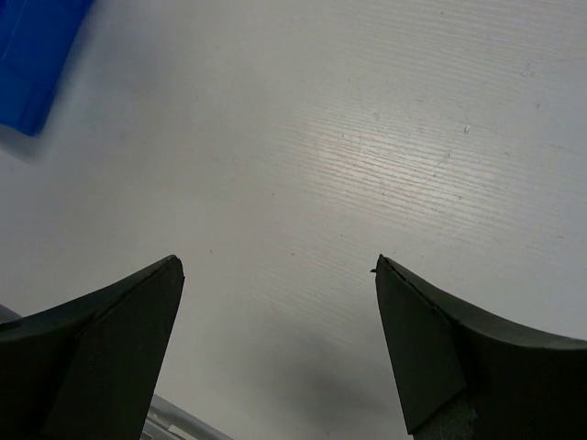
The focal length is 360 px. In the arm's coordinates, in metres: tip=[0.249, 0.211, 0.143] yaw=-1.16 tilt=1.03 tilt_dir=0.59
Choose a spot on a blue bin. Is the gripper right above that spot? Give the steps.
Blue bin: at (38, 27)
Where the gripper would land: (334, 267)
Offset right in the picture ≈ -0.263 m
Offset up in the picture ≈ 0.214 m
Picture right, in the arm's axes = (cos(yaw), sin(yaw)) = (cos(-1.16), sin(-1.16)) = (0.399, -0.917)
Picture up, in the arm's axes = (-sin(yaw), cos(yaw)) = (0.917, 0.399)
Move = offset right × picture right + offset up × picture up = -0.263 × (0.399, -0.917) + 0.214 × (0.917, 0.399) = (0.091, 0.327) m
New position = tip + move = (0.249, 0.211) + (0.091, 0.327) = (0.340, 0.538) m
Distance to move = √(0.091² + 0.327²) = 0.339 m
Lined up (within 0.02 m)? 0.339 ≥ 0.02, so no
